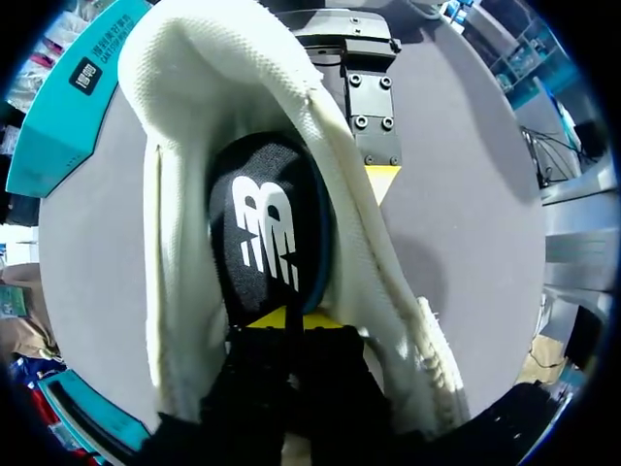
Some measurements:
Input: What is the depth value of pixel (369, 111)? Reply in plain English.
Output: Close to 72 mm.
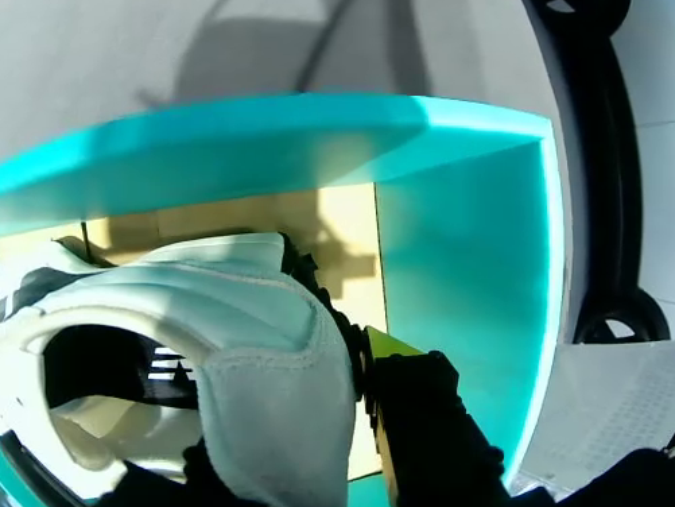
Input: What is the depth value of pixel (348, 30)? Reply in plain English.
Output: Close to 173 mm.
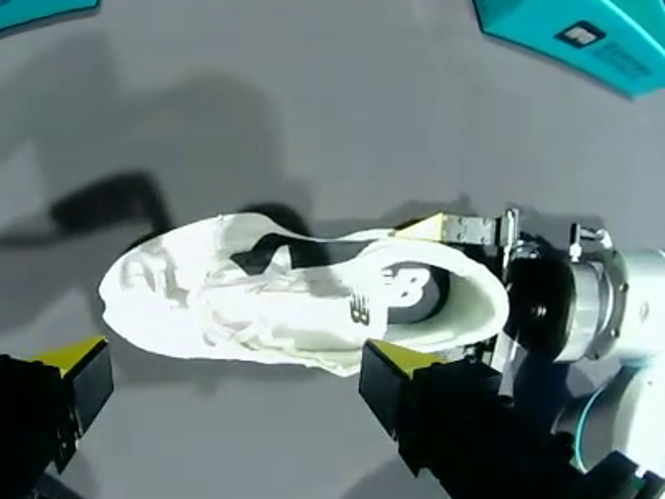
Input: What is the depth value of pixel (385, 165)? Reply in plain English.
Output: Close to 300 mm.
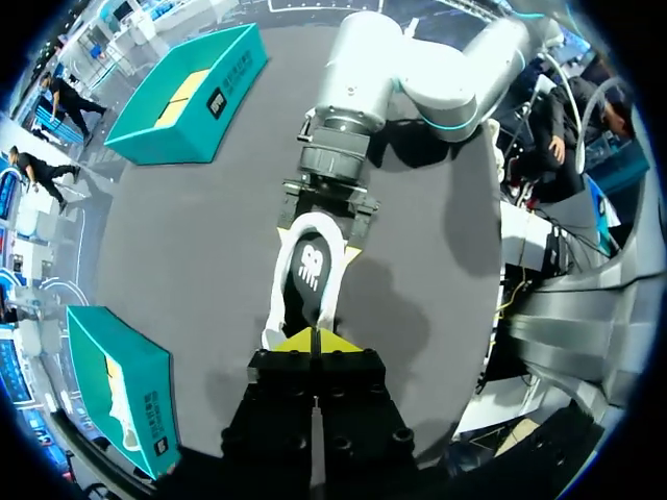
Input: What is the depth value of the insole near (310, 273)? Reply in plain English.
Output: Close to 306 mm.
